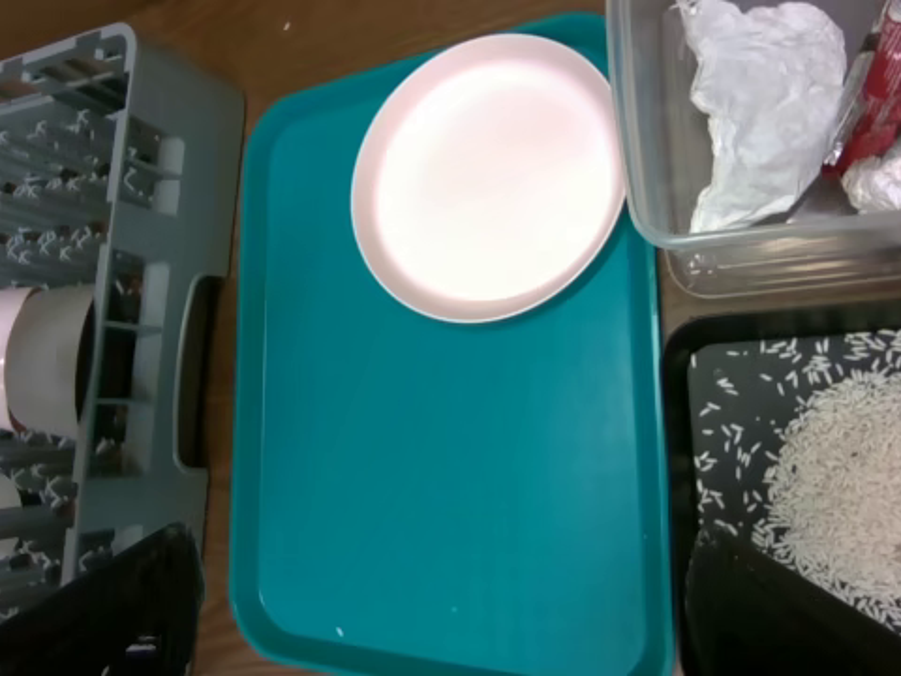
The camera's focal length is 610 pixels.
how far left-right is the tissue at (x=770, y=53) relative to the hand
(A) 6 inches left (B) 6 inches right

B

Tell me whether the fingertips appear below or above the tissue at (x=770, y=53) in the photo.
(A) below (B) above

A

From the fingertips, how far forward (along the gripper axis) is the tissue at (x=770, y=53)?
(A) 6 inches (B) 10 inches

B

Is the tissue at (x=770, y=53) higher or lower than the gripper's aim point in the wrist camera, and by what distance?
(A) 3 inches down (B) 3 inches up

B

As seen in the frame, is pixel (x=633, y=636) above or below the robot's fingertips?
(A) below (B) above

A

